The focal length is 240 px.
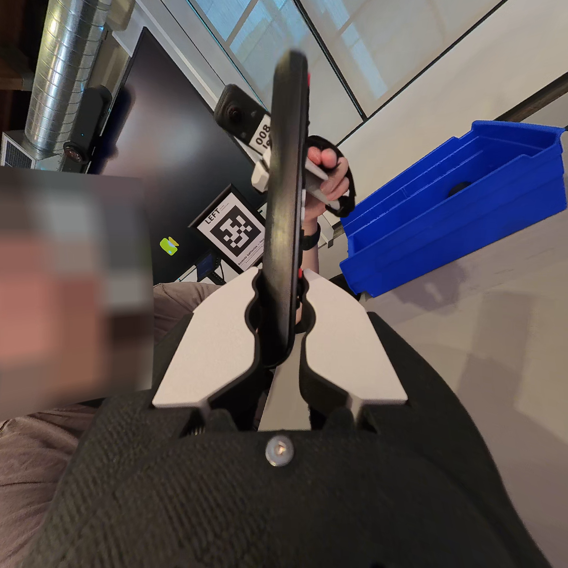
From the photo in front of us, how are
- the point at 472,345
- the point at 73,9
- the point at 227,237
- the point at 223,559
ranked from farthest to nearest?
the point at 73,9
the point at 227,237
the point at 472,345
the point at 223,559

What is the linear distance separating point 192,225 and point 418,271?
32.56 inches

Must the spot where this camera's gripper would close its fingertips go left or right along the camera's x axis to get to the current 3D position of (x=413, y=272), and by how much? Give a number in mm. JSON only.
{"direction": "right", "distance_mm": 212}

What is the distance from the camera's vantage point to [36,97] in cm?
213.7

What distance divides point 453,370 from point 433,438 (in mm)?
256

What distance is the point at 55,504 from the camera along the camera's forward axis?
46 millimetres

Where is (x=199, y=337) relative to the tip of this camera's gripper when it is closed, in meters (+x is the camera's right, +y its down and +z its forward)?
(-0.028, 0.025, -0.062)

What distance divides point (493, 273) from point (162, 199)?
1854mm

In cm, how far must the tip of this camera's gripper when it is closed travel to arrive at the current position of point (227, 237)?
89.2

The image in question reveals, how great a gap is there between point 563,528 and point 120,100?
2002 millimetres

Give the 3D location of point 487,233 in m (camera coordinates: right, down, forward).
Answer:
(0.281, -0.070, 0.329)

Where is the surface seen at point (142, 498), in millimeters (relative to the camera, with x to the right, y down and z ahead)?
(-26, 39, 43)

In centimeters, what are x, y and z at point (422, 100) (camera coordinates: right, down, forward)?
(123.7, -164.8, 213.6)

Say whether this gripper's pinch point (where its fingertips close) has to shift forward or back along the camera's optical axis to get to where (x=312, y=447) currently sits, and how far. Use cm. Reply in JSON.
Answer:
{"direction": "back", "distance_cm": 9.5}

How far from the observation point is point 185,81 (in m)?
1.22

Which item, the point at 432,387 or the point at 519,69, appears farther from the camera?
the point at 519,69

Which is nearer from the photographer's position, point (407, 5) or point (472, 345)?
point (472, 345)

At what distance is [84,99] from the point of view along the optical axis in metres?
1.27

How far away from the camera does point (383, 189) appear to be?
1.637ft

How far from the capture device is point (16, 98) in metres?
2.52

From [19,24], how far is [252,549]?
394.1cm

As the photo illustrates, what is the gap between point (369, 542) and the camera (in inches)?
1.53

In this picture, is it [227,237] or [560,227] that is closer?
[560,227]

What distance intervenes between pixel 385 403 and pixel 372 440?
14 mm

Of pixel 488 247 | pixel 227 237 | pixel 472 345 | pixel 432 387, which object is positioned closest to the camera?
pixel 432 387

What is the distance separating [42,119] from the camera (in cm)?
224.5

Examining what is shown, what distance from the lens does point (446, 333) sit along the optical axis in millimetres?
292
